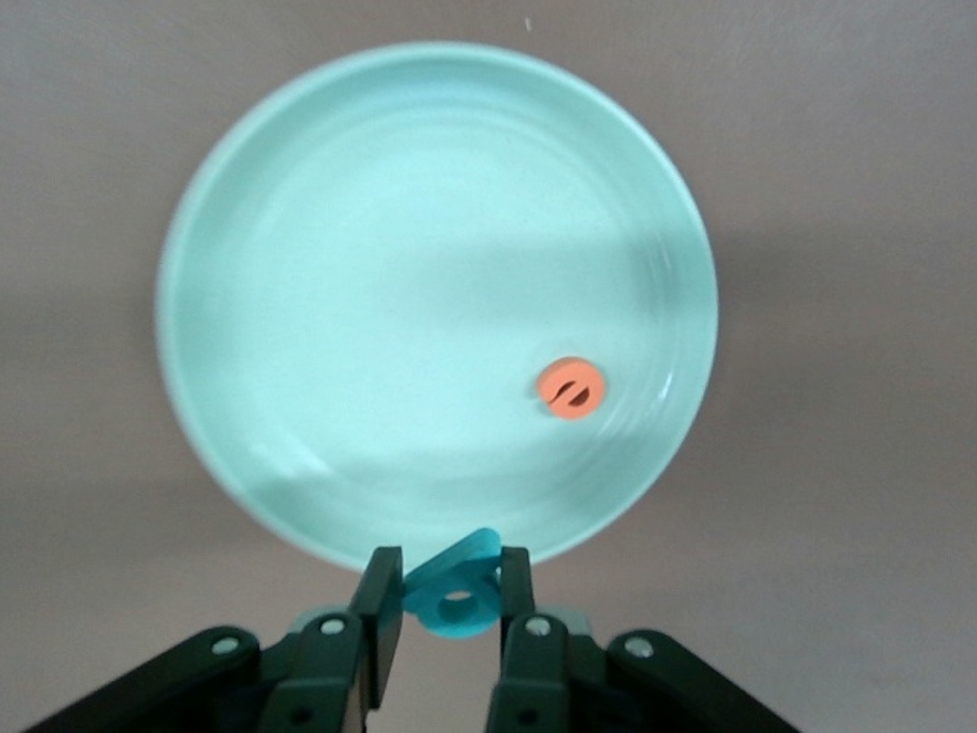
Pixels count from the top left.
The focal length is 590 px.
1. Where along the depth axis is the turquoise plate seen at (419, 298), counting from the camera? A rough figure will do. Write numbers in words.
Two hundred twenty-eight millimetres.
